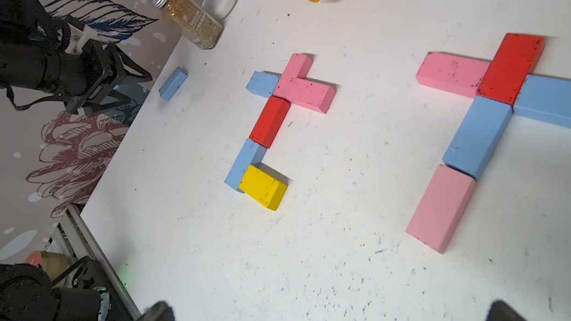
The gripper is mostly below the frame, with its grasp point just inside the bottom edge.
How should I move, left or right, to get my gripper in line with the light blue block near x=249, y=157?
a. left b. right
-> a.
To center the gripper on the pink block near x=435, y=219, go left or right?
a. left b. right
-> b.
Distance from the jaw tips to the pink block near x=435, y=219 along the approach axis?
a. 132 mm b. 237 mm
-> a.
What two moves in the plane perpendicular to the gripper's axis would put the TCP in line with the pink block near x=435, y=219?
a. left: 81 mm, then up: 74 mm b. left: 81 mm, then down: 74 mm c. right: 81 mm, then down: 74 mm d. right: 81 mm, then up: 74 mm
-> c.
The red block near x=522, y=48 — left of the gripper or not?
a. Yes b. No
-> b.
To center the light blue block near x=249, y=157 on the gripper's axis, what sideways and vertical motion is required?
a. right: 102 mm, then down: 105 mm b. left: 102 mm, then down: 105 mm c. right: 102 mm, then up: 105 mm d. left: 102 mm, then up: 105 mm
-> b.
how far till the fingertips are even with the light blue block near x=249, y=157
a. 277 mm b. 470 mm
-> a.
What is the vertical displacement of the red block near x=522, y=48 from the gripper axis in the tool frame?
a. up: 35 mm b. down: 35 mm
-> a.
